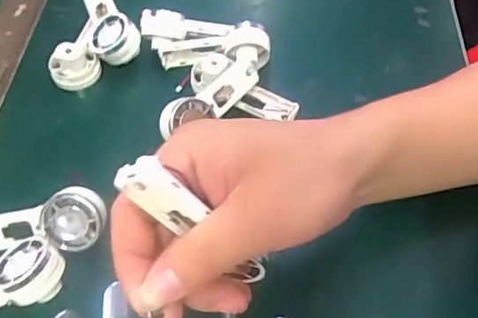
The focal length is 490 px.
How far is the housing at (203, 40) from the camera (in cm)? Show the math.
Edges: (143, 36), (268, 36)
Physical span ≈ 10.7 cm
Span in pixels = 268 - 143 = 125 px
Depth = focal length · physical span / span in pixels = 490 · 10.7 / 125 = 41.9 cm
